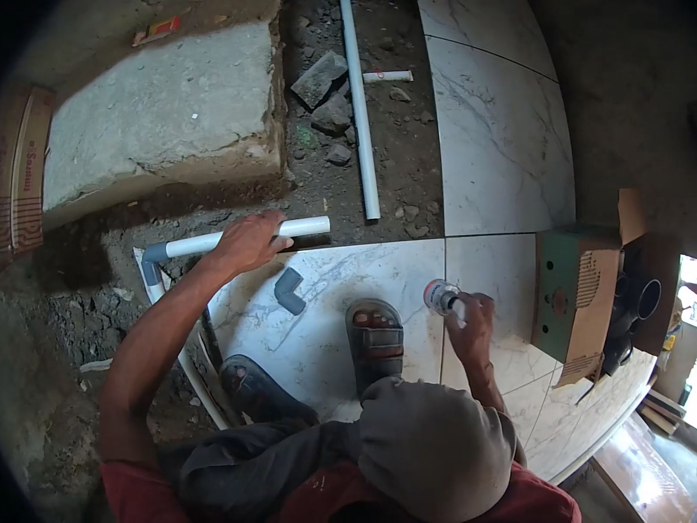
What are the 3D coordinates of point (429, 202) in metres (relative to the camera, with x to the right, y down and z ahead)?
(0.172, -0.128, 0.546)

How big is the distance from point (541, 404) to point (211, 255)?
1208 mm

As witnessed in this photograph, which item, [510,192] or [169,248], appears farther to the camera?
[510,192]

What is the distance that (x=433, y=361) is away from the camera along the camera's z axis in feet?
1.96

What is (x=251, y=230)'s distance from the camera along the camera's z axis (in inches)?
13.60

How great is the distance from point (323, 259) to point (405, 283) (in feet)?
0.57

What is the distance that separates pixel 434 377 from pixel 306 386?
1.031 ft

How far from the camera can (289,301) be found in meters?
0.48

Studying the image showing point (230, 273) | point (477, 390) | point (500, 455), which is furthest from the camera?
point (477, 390)

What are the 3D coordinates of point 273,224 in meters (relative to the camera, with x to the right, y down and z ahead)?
(-0.107, -0.052, 0.369)

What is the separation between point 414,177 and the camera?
0.53m

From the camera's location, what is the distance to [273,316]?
51.4 centimetres

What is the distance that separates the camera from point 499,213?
21.74 inches

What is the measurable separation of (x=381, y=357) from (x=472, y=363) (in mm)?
178

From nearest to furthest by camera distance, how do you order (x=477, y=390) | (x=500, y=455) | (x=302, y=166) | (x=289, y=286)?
(x=500, y=455) < (x=477, y=390) < (x=289, y=286) < (x=302, y=166)

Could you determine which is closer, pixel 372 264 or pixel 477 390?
pixel 477 390

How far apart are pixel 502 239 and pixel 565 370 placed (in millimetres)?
347

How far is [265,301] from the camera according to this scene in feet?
1.66

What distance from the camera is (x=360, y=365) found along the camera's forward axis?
50.6cm

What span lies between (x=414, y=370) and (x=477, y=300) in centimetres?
26.8

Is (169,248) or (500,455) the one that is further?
(169,248)

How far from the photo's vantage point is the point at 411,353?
57.5 centimetres

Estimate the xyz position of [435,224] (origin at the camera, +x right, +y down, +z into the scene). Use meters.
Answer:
(0.184, -0.079, 0.550)
